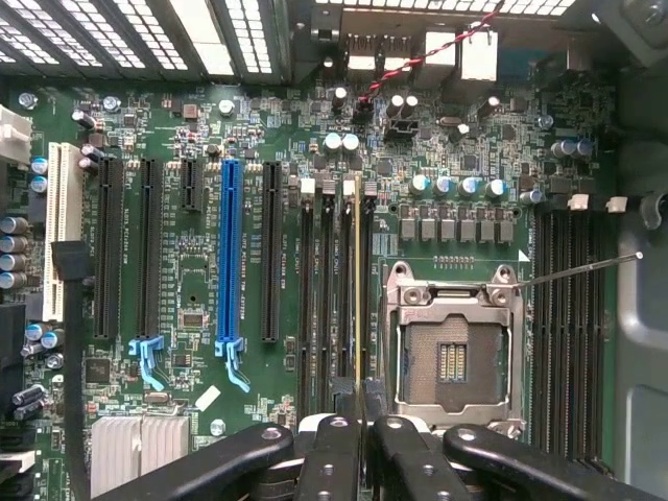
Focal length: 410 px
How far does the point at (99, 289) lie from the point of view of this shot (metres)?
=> About 0.200 metres from the camera.
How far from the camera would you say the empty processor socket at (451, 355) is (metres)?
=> Estimated at 0.215 metres.
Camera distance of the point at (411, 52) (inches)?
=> Close to 8.1 inches.
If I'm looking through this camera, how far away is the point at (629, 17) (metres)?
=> Its depth is about 0.164 metres.
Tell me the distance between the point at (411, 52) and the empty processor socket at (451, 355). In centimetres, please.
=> They're about 15.6 centimetres apart.
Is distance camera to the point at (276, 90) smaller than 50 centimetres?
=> yep
